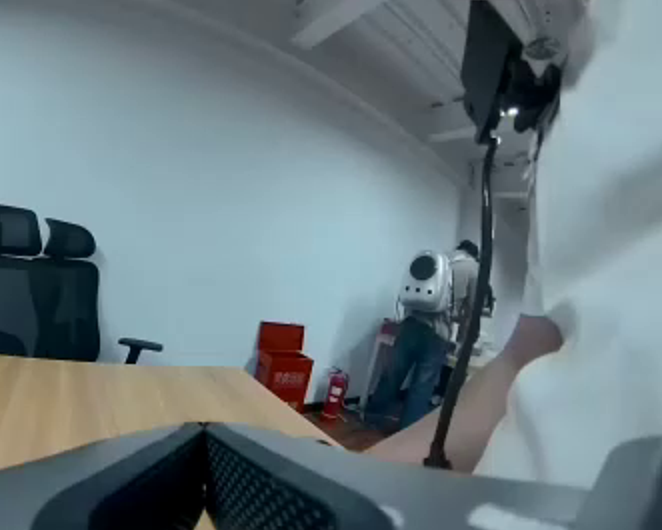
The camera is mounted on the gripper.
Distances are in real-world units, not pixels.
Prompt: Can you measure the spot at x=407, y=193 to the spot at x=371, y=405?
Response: 5.0 feet

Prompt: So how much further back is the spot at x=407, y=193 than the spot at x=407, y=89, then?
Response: 1.0 feet

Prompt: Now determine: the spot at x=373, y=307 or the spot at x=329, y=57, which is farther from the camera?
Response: the spot at x=373, y=307

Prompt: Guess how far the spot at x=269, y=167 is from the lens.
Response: 5.1 feet

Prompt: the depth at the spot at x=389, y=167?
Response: 7.2 feet

